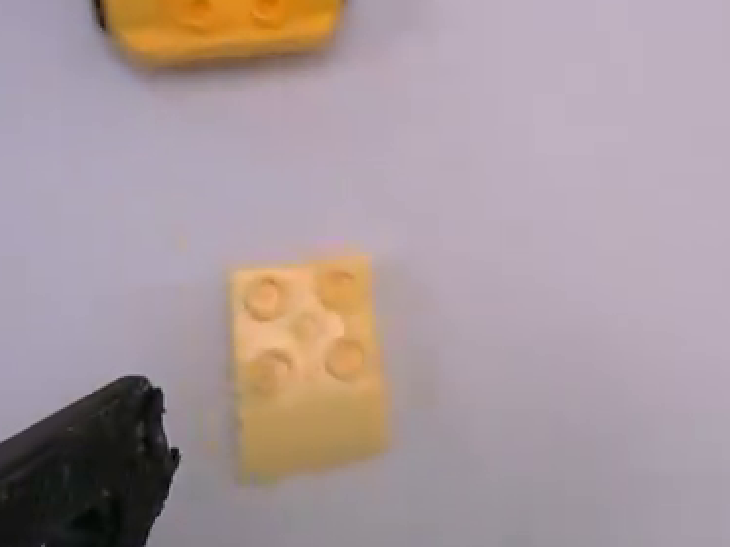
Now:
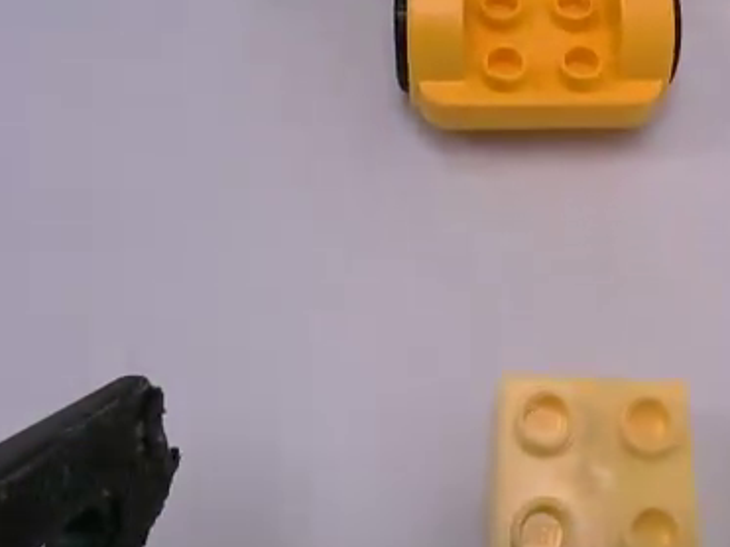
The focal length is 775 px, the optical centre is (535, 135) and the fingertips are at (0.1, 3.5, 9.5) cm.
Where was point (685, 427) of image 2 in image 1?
[367, 285]
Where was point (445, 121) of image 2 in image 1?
[149, 61]
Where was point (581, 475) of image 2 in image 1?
[294, 328]
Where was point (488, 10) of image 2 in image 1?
out of view
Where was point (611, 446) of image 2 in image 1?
[315, 305]
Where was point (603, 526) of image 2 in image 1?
[312, 358]
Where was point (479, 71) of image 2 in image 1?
[175, 19]
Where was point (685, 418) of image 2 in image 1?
[368, 279]
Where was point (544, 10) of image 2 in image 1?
out of view
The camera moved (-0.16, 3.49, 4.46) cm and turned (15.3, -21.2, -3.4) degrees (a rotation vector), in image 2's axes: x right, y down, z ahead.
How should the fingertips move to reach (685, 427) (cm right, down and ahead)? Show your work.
In image 1: (367, 285)
Lens distortion: small
Corrected for the turn = (367, 285) rotated by (-15.3, 21.2, 3.4) degrees = (641, 513)
Shift in y = 513 - 427 = 86 px
Pixels from centre = 513 - 135 = 378 px
Depth = (focal length × move down - pixels from centre × move ahead) / shift = (775 × 3.49 - 378 × 4.46) / 86 = (2704.75 - 1685.88) / 86 = 1018.87 / 86 = 11.8 cm
Right of the camera = (x - centre x) × depth / focal length = (685 - 535) × 11.8 / 775 = 2.3 cm
Down from the camera = (y - centre y) × depth / focal length = (427 - 135) × 11.8 / 775 = 4.4 cm
From the fingertips = (right, down, depth) - fingertips = (2.3, 4.4, 11.8) - (0.1, 3.5, 9.5) = (2.2, 0.9, 2.3) cm
Would closing now pinch that exact spot? no
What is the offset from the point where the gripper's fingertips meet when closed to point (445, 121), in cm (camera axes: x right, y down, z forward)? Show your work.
In image 1: (149, 61)
Lens distortion: small
Corrected for the turn = (149, 61) rotated by (-15.3, 21.2, 3.4) degrees = (462, 256)
Shift in y = 256 - 121 = 135 px
Pixels from centre = 256 - 135 = 121 px
Depth = (focal length × move down - pixels from centre × move ahead) / shift = (775 × 3.49 - 121 × 4.46) / 135 = (2704.75 - 539.66) / 135 = 2165.09 / 135 = 16.0 cm
Right of the camera = (x - centre x) × depth / focal length = (445 - 535) × 16.0 / 775 = -1.9 cm
Down from the camera = (y - centre y) × depth / focal length = (121 - 135) × 16.0 / 775 = -0.3 cm
From the fingertips = (right, down, depth) - fingertips = (-1.9, -0.3, 16.0) - (0.1, 3.5, 9.5) = (-2.0, -3.8, 6.5) cm
Would closing now pinch that exact spot? no
